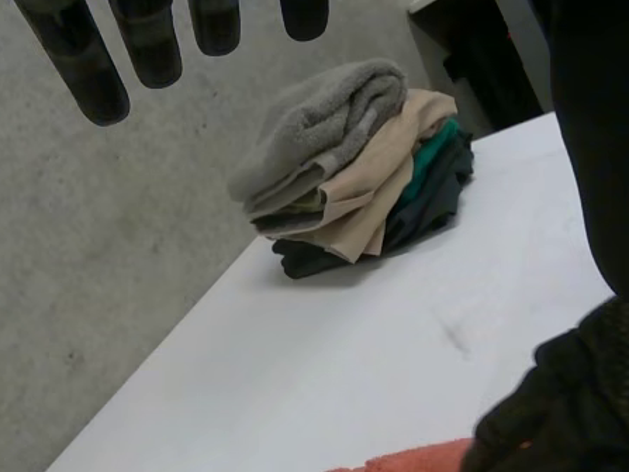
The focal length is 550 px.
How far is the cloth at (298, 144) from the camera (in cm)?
61.8
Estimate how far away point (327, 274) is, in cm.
66.4
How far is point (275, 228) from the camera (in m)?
0.646
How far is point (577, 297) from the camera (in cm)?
38.5
